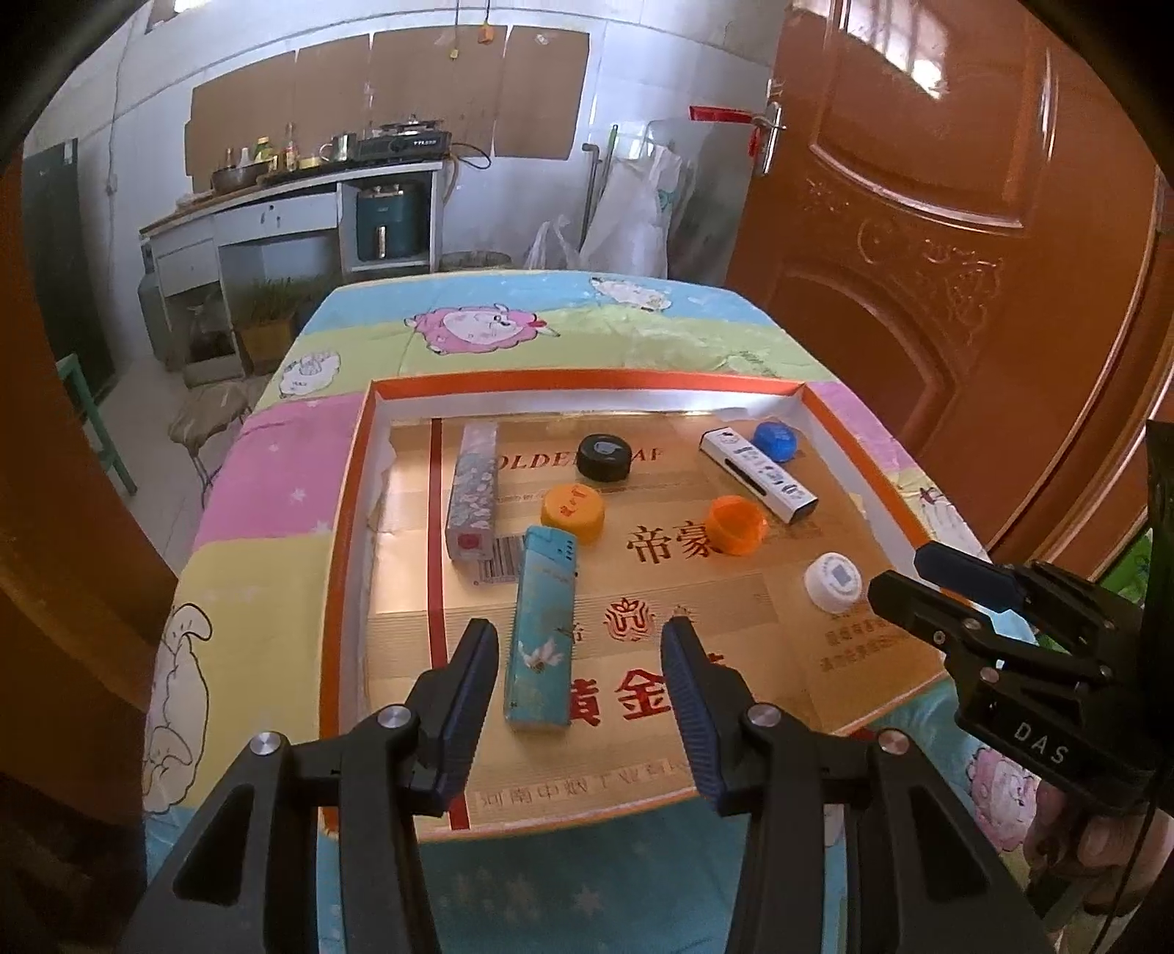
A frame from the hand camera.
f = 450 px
Compared with the teal plastic lighter, does the black round cap at 605,455 need the focus ring turned more toward infinity? yes
To stretch a string straight from the camera to one object, which needs the longer string, the teal plastic lighter or the black round cap at 605,455? the black round cap
